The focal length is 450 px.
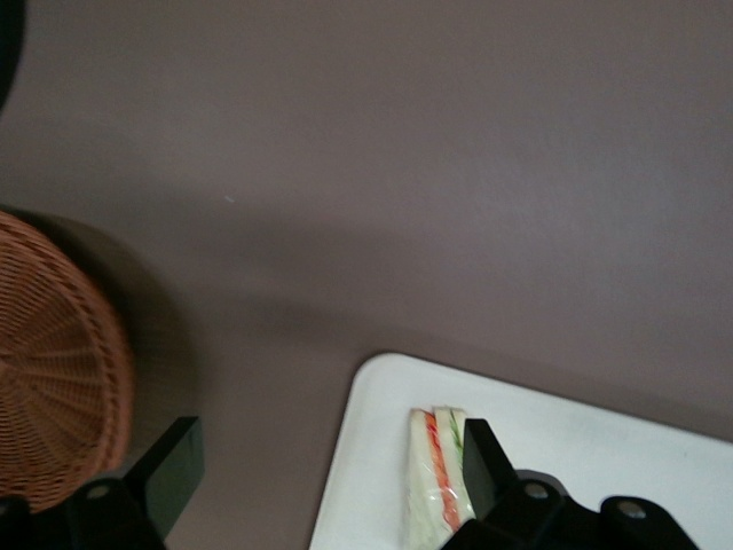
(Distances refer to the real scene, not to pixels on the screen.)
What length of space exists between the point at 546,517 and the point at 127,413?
1.105 feet

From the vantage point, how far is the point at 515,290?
1.175 feet

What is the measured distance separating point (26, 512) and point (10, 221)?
29.8 cm

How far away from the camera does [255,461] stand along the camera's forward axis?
15.77 inches

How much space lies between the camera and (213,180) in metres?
0.36

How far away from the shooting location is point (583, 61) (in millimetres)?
328

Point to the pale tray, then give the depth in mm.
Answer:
(378, 413), 380 mm

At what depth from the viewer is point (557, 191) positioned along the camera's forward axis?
0.34m

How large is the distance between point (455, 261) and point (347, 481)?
216mm

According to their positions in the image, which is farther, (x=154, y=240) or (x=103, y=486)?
(x=154, y=240)

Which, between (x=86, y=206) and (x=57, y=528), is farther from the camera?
(x=86, y=206)

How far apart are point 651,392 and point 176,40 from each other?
47.5 cm

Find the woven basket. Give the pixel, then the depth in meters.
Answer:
[52, 366], 0.378 meters

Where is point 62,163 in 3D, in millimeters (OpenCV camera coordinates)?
(-256, -98, 368)

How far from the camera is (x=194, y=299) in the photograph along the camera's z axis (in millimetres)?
379

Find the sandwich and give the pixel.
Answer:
(438, 477)

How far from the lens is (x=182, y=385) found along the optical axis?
1.289ft

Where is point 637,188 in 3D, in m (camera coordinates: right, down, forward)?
(0.206, -0.071, 0.339)

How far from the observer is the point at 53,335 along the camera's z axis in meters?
0.37

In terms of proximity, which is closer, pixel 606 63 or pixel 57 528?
pixel 57 528
